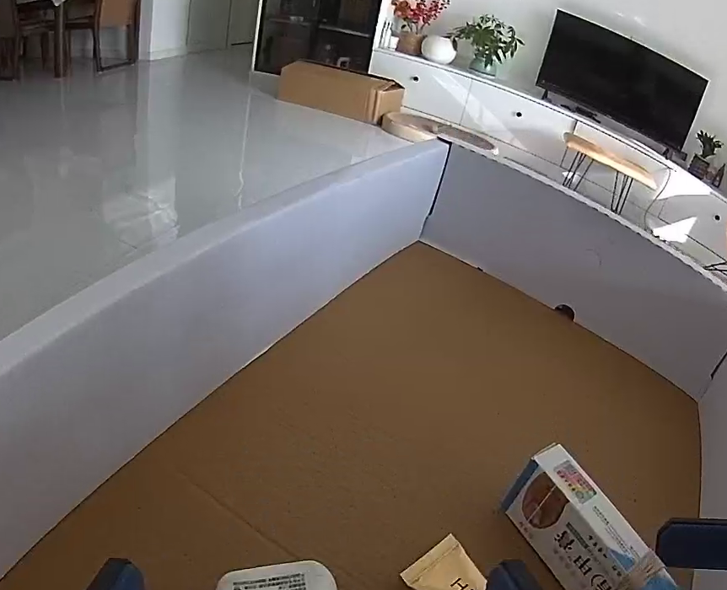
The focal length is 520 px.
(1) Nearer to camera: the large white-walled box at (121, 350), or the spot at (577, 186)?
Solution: the large white-walled box at (121, 350)
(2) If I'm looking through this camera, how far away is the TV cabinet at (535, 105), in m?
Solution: 2.625 m
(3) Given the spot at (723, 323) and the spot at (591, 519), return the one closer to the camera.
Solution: the spot at (591, 519)
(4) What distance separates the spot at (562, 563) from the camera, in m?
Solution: 0.210 m
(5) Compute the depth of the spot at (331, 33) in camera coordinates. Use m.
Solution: 2.997 m
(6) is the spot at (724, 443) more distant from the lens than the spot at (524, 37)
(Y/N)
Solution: N
